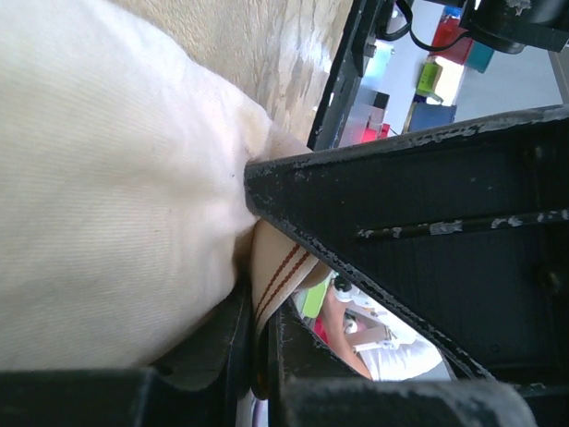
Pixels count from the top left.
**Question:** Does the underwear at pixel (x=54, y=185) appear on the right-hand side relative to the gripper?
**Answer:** No

